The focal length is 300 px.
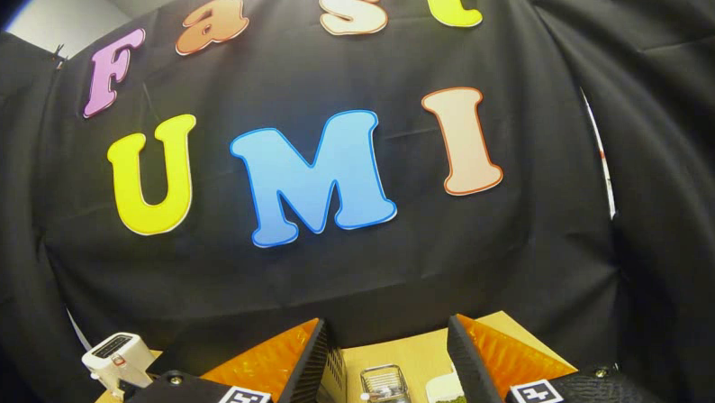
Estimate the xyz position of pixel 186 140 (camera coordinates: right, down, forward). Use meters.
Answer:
(-0.410, -0.164, 0.590)

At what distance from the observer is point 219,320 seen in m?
0.598

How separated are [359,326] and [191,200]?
517 millimetres

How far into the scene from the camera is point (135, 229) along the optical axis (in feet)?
1.879

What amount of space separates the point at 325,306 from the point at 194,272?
0.330 m

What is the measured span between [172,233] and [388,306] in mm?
553

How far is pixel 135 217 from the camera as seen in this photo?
1.875 ft

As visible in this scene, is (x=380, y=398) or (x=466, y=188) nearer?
(x=380, y=398)

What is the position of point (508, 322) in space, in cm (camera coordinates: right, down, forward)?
(36.3, 33.8, 57.9)

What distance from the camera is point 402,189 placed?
25.01 inches

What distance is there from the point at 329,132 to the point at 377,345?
0.581 meters

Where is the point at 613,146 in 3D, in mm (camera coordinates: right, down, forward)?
(664, -166, 519)

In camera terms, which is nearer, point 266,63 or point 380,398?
point 380,398

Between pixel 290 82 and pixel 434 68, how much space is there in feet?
1.177

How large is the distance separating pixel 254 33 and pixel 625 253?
1.206m

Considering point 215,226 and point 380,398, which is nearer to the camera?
point 380,398

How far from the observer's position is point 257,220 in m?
0.610

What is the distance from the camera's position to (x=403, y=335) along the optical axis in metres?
0.634

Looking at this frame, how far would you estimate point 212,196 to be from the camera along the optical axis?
0.599 metres

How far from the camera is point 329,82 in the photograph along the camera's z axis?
2.045ft

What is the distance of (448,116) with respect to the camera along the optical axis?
2.105 ft
